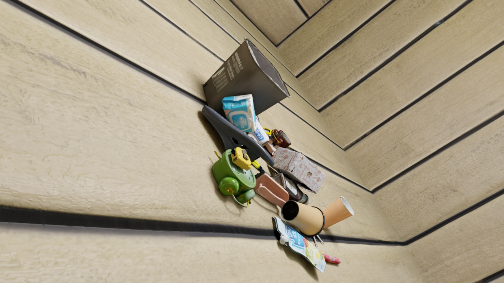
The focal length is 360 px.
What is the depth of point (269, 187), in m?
1.014
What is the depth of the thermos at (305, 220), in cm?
105.2
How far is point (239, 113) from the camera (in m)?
1.087
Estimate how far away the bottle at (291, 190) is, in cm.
123.2
